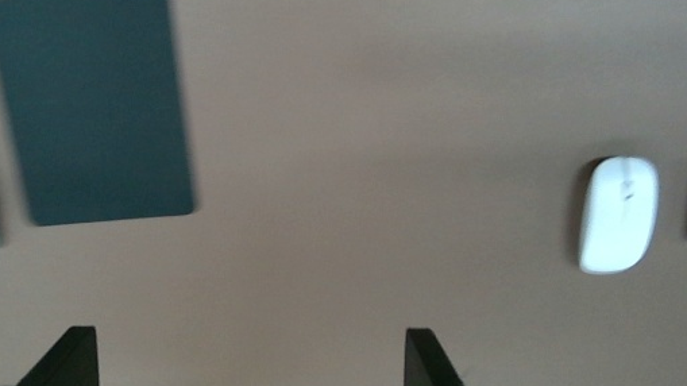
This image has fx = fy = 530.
(1) Which way must the camera pan, left or right, for the mouse to arrive at the middle of the frame?
Solution: right
(2) In normalised coordinates running from -1 at the right edge to +1 at the left edge, is the mouse's horizontal coordinate negative or positive?
Solution: negative
